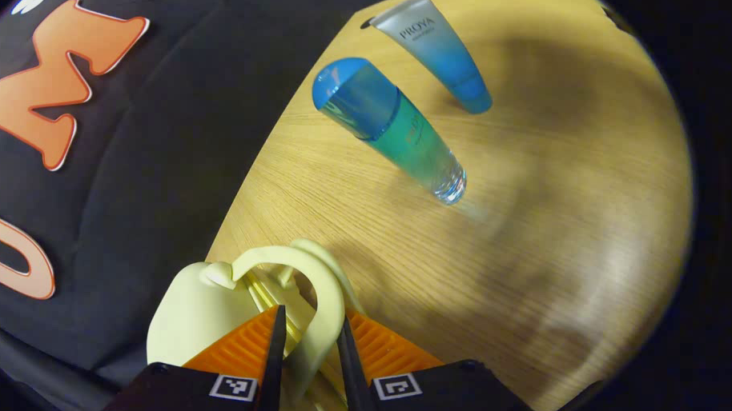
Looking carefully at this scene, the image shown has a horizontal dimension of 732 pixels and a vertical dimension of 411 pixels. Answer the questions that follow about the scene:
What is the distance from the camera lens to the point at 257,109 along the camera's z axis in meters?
0.495

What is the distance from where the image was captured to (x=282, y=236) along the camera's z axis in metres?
0.369

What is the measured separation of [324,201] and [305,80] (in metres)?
0.399

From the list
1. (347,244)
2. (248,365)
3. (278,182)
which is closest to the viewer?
(248,365)

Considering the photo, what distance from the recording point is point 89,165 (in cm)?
25.8

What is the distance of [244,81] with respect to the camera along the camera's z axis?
0.444 m

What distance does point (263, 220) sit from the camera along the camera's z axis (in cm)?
42.1

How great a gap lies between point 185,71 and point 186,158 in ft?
0.691

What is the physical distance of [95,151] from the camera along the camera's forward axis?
26.2 centimetres

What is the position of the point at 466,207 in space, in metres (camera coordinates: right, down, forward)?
(0.087, 0.002, 0.209)

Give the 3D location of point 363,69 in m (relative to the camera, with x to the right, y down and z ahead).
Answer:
(0.002, -0.067, 0.098)

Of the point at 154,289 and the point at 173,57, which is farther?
the point at 154,289

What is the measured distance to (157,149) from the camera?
1.198 ft

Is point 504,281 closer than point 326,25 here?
Yes

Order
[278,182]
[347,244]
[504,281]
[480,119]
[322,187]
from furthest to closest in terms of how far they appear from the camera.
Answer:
1. [278,182]
2. [322,187]
3. [347,244]
4. [480,119]
5. [504,281]

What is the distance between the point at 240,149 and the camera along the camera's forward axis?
50.6cm

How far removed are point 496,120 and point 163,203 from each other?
588 millimetres

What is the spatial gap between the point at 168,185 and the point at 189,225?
120 millimetres

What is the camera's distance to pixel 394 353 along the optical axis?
0.093 m

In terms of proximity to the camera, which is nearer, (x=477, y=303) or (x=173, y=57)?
(x=477, y=303)

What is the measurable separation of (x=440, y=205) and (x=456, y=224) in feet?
0.086

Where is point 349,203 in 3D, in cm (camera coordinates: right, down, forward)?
(-1.9, -0.3, 30.4)

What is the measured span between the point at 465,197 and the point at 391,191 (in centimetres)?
8.5
